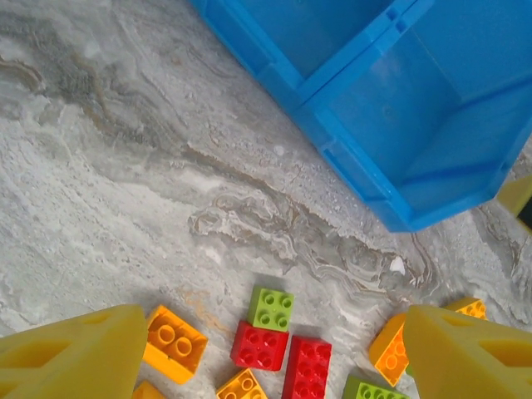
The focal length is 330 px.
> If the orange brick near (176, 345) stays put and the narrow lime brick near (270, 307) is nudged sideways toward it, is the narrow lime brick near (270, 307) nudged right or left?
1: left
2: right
1
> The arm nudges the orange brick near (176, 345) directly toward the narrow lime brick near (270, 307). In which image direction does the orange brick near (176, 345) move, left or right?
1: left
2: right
2
